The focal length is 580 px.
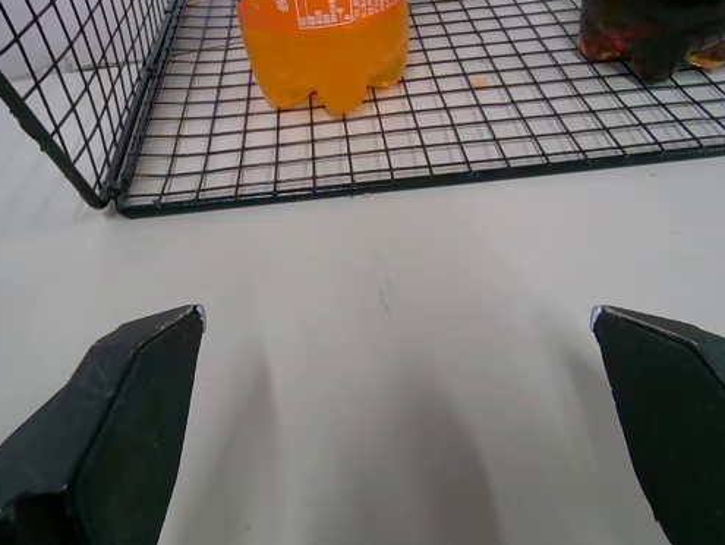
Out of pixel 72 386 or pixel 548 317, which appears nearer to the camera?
pixel 72 386

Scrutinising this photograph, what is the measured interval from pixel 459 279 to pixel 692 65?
0.150 metres

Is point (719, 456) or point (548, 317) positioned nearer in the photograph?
point (719, 456)

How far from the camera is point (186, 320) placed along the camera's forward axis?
0.098 metres

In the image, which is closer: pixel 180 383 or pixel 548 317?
pixel 180 383

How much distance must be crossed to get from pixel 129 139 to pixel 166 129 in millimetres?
15

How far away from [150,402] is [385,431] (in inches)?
2.43

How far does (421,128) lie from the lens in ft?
0.699

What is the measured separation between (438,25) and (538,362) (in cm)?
19.2

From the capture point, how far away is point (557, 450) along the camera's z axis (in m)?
0.120

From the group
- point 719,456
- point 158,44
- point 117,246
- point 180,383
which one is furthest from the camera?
point 158,44

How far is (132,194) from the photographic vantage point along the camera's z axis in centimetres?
19.7

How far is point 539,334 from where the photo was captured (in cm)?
14.3

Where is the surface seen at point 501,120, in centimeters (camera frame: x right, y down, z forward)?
(5.0, -5.5, 21.3)

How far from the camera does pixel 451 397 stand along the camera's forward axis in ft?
0.432

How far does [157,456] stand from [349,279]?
3.48 inches

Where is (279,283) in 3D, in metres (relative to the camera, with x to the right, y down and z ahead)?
(-0.023, 0.003, 0.162)

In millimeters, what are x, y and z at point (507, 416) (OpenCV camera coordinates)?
(32, 32, 127)

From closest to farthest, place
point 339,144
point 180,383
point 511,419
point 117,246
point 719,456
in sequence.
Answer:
1. point 719,456
2. point 180,383
3. point 511,419
4. point 117,246
5. point 339,144

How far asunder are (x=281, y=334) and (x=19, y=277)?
0.281 ft

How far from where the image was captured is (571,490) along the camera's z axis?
11.3 cm

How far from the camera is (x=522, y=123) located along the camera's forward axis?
8.32 inches

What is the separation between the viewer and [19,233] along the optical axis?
0.609 feet
